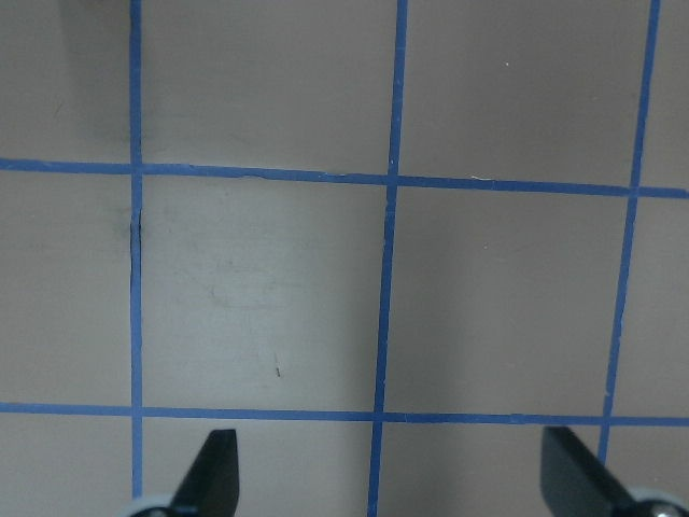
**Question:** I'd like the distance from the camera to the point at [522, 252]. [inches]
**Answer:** It's 19.4 in away.

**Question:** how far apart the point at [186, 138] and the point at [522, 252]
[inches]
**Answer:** That's roughly 13.4 in.

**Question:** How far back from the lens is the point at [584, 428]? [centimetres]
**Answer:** About 52.1 cm.

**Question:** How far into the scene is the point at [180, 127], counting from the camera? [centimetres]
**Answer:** 46.2 cm or so.

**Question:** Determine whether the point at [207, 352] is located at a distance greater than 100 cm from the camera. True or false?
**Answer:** false

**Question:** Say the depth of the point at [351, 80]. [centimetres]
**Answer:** I'd say 46.5 cm.

